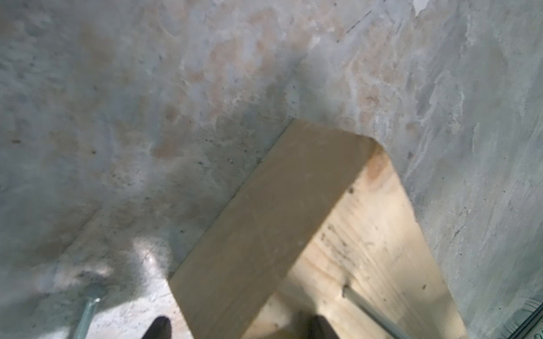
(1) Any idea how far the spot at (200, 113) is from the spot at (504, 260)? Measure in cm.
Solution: 41.0cm
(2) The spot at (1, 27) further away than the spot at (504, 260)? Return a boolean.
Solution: false
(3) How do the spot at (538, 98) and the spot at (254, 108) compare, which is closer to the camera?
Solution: the spot at (254, 108)
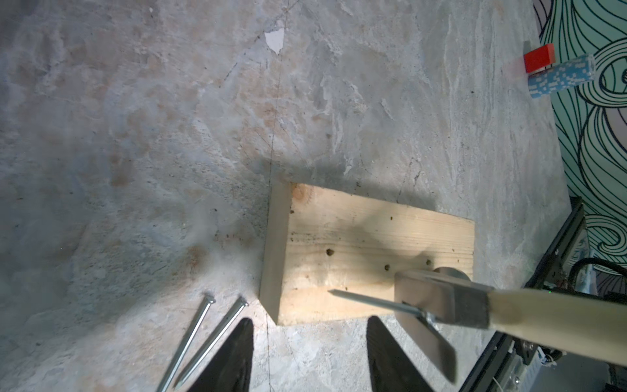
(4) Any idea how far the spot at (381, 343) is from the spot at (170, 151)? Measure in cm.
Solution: 14.6cm
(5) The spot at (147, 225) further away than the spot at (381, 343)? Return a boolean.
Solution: true
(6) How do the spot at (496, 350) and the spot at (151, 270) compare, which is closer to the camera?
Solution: the spot at (151, 270)
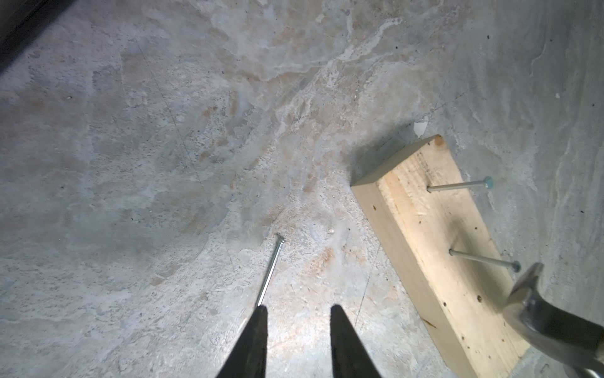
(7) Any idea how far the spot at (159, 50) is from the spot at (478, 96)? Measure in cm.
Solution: 33.3cm
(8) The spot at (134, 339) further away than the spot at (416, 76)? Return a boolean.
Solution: false
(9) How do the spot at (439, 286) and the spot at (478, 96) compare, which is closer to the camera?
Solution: the spot at (439, 286)
